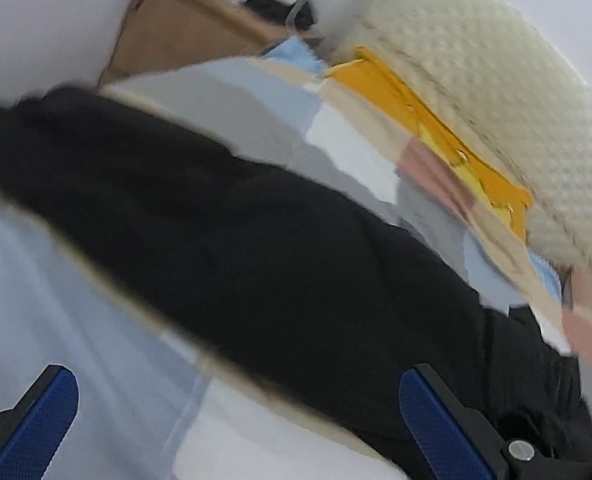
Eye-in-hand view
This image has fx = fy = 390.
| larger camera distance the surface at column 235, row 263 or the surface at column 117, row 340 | The surface at column 235, row 263. |
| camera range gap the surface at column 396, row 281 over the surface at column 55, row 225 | 4 in. |
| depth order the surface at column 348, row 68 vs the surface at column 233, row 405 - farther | The surface at column 348, row 68. |
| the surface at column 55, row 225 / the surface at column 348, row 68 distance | 30 in. |
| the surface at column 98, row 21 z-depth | 31 in. |
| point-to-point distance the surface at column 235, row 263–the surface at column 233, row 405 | 4 in. |
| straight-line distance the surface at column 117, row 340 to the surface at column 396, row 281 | 9 in. |
